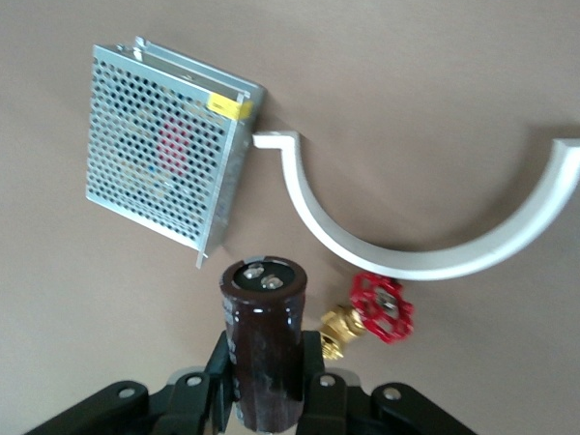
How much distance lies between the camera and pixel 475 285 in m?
0.254

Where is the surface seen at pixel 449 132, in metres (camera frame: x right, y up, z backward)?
(0.094, 0.050, -0.221)

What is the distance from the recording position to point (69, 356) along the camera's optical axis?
42.7 cm

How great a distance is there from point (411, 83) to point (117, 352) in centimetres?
38.3

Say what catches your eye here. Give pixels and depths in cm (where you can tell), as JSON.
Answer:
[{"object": "white half-ring clamp", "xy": [425, 264]}, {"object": "red-handled brass valve", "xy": [372, 311], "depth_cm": 23.8}, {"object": "dark brown cylindrical capacitor", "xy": [263, 340], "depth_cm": 11.8}, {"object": "perforated metal box", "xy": [163, 147], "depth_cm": 23.9}]

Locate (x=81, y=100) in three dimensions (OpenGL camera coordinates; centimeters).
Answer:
(-16.0, 9.0, -28.7)

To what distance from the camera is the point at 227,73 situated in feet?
0.799

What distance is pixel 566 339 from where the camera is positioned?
250mm

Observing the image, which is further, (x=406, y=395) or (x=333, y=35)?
(x=333, y=35)

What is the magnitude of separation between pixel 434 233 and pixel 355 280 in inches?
2.42

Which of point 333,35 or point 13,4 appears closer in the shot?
point 333,35

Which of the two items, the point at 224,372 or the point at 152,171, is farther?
the point at 152,171

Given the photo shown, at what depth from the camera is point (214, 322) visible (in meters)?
0.339

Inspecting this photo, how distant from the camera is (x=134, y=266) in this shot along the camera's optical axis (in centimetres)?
34.0

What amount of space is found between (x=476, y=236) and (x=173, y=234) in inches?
8.08

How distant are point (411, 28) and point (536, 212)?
124 millimetres

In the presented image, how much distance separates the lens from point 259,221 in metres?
0.285

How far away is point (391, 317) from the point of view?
0.789 feet
